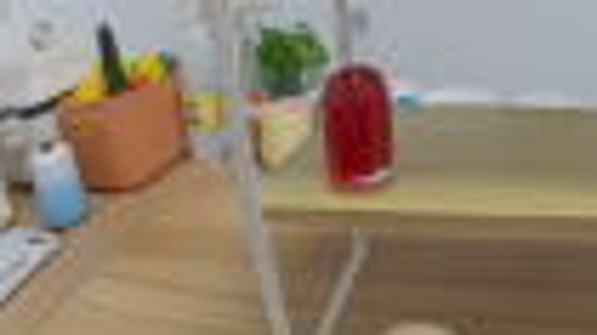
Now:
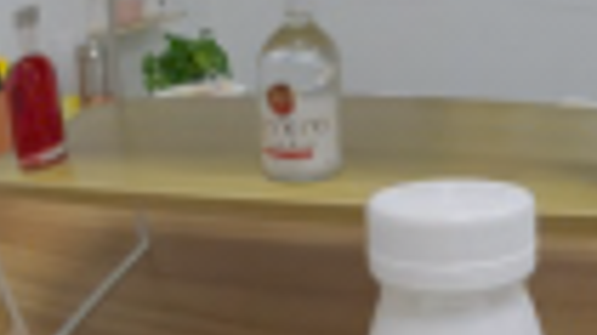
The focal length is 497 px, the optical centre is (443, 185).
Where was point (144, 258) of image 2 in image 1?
[365, 264]
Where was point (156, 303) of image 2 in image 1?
[408, 309]
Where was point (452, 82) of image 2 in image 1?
[535, 69]
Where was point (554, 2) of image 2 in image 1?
out of view
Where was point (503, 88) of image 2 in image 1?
[584, 74]
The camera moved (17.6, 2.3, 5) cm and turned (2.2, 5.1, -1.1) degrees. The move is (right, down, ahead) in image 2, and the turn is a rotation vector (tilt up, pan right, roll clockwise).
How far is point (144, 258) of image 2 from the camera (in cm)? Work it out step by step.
Same point in image 1: (365, 264)
Lens distortion: too large to triangulate
Depth ≈ 43.0 cm
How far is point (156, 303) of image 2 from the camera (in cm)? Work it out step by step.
Same point in image 1: (408, 309)
Lens distortion: too large to triangulate
Depth ≈ 36.9 cm
